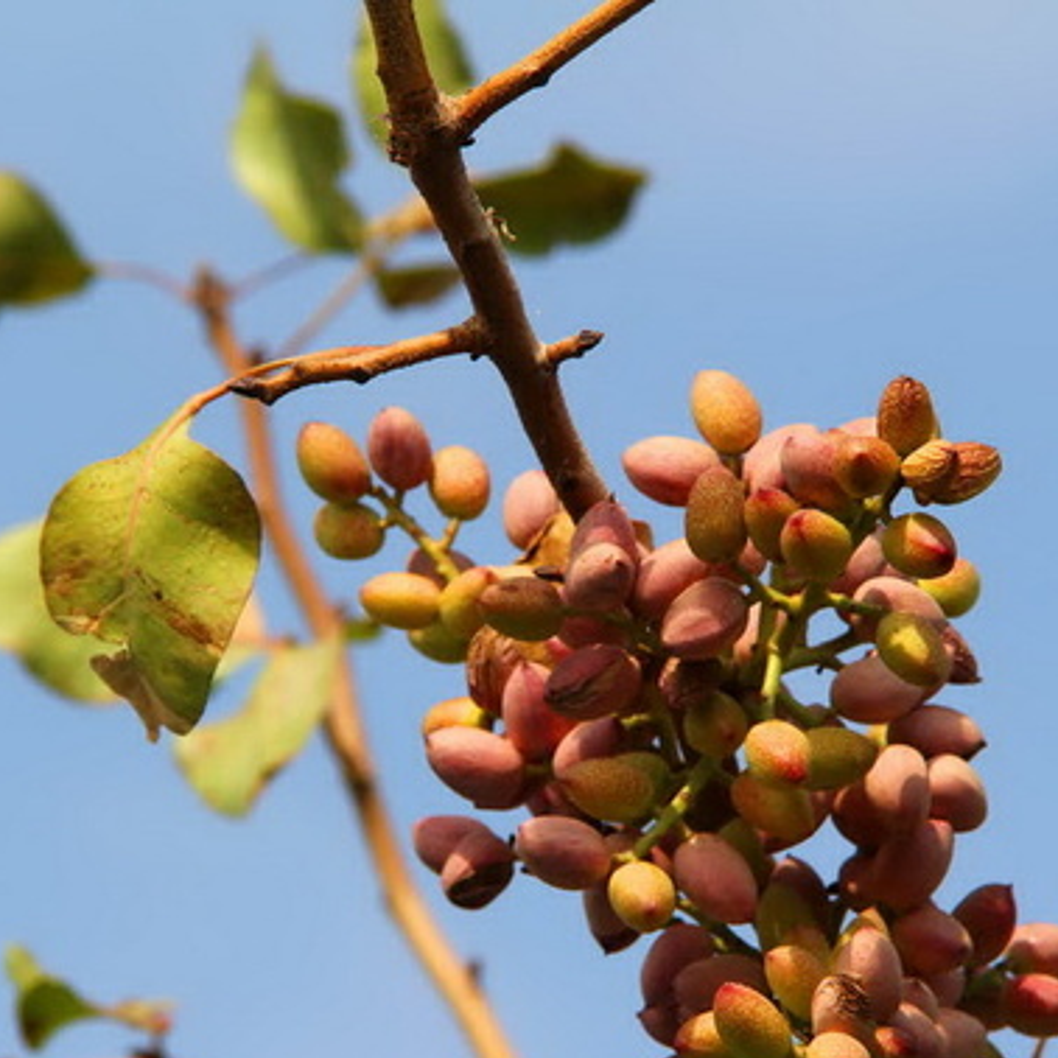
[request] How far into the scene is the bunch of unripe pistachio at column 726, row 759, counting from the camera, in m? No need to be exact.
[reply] 0.61 m
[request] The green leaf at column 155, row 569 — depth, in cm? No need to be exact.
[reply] 61 cm
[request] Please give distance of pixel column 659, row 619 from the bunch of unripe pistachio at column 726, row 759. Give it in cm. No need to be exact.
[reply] 3 cm
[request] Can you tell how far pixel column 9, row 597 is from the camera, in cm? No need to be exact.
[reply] 94 cm
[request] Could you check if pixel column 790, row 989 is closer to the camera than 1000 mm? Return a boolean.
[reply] true
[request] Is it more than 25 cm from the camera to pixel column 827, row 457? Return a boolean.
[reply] true
